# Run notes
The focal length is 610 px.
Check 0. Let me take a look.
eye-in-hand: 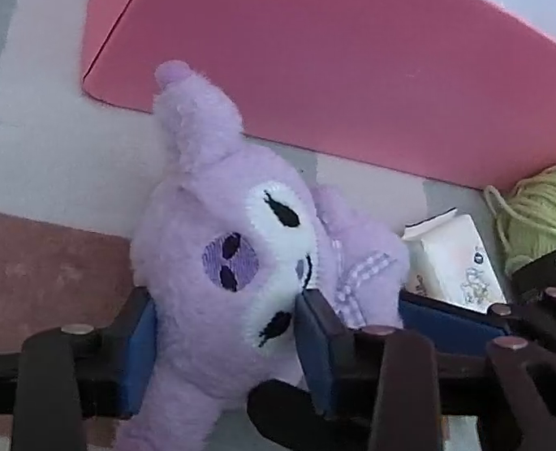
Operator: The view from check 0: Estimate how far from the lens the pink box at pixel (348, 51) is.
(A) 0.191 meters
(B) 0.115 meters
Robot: A
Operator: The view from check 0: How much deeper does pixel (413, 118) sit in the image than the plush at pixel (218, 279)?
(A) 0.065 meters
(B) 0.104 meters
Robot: B
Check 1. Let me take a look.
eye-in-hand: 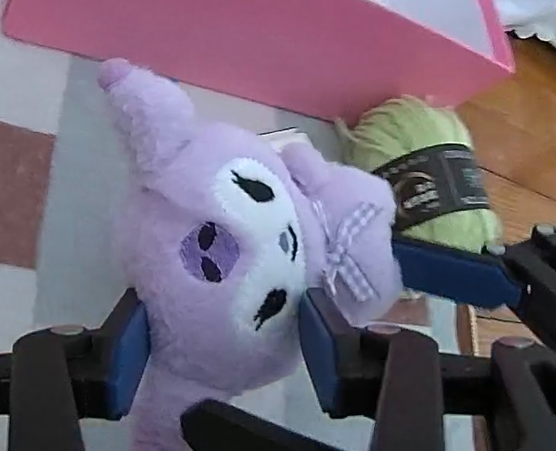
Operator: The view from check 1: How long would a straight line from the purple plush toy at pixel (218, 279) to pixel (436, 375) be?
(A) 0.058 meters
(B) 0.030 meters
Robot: A
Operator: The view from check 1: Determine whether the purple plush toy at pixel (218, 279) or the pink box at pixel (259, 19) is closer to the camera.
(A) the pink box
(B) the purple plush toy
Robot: B
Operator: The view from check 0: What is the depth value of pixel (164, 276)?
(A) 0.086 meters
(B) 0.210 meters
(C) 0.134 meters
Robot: C
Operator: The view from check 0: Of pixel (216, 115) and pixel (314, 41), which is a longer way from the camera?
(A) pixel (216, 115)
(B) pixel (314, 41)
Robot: B
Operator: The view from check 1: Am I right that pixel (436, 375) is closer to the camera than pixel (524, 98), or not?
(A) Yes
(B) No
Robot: A
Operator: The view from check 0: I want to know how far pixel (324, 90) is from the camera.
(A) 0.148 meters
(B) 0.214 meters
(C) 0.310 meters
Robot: B
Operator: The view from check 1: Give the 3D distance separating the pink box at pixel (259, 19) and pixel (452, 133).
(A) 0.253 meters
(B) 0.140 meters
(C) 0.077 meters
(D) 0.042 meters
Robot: B
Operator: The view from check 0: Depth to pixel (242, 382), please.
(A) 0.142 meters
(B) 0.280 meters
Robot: A
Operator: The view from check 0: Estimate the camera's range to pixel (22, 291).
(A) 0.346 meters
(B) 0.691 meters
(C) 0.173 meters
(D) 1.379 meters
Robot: C
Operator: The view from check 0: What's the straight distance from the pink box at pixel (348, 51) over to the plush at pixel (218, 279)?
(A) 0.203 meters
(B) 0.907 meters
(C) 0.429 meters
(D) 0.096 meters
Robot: D
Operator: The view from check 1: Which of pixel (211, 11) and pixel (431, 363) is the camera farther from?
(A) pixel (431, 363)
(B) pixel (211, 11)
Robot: B
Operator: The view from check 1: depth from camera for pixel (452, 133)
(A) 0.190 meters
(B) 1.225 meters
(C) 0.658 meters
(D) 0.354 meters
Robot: D
